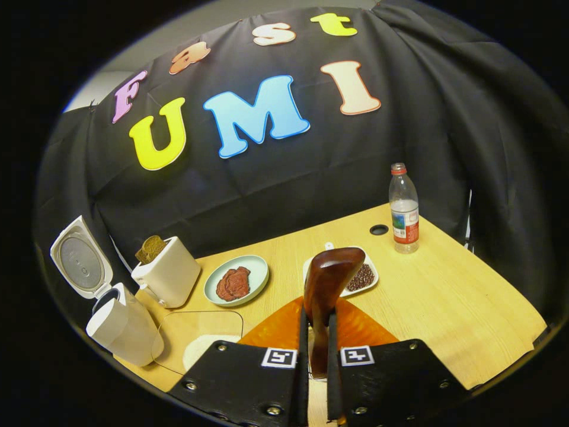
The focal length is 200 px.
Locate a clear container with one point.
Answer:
(202, 335)

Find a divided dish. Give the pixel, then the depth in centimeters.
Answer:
(362, 277), 34.3 centimeters

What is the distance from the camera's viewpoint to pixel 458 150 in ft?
1.317

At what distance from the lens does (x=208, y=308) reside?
16.66 inches

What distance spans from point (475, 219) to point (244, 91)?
0.997 meters

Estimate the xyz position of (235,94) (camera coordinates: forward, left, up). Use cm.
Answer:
(56.7, 21.0, 50.1)

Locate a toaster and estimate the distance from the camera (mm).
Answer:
(169, 276), 452 mm

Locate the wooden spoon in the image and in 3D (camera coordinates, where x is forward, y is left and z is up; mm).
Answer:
(328, 284), at (89, -21, -42)

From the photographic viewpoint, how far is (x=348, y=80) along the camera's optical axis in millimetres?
509

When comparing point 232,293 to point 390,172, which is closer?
point 232,293

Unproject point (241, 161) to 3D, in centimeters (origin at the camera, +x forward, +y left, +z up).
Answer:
(65.6, 16.0, 21.3)

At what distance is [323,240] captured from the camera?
0.547 metres

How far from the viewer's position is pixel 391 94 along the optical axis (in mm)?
499

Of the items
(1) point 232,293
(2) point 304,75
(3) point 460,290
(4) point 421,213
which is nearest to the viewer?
(3) point 460,290

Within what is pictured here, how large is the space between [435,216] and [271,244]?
621mm

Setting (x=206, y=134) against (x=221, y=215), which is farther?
(x=221, y=215)

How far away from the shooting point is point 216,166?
0.668 meters

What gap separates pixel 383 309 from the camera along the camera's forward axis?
0.258 meters

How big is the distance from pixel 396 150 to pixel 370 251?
0.464 metres

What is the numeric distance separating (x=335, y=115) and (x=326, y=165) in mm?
213

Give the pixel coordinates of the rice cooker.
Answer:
(122, 329)

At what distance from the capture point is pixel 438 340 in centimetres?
14.5

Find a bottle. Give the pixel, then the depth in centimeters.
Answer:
(403,207), 31.0 centimeters
